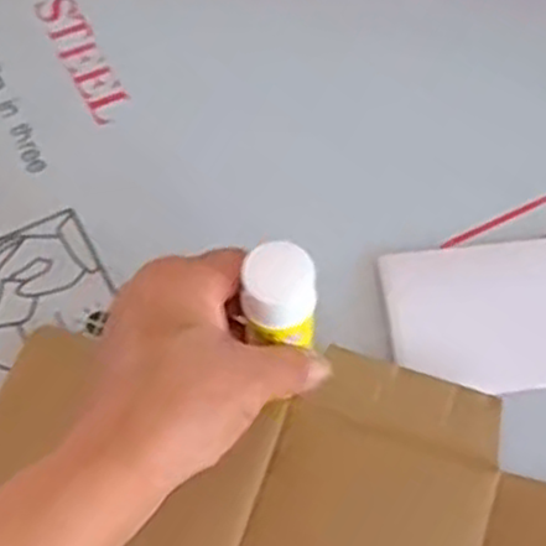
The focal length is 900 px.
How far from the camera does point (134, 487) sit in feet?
0.970

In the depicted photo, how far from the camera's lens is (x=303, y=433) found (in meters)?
0.415

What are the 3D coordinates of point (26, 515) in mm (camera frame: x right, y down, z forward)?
(-77, 76, 280)

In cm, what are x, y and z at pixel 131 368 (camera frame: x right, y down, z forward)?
(-4.9, 3.4, 31.8)

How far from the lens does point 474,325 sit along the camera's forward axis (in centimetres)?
44.7

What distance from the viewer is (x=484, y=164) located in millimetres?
657

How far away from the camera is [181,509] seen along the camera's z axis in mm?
396

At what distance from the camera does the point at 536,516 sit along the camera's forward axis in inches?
15.44

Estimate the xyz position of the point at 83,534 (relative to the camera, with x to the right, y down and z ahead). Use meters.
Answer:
(-0.060, 0.084, 0.284)

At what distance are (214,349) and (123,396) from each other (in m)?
0.038

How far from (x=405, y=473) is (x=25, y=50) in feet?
1.058

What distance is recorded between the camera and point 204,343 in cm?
32.6

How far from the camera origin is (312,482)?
1.334 ft

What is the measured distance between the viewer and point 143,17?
547mm
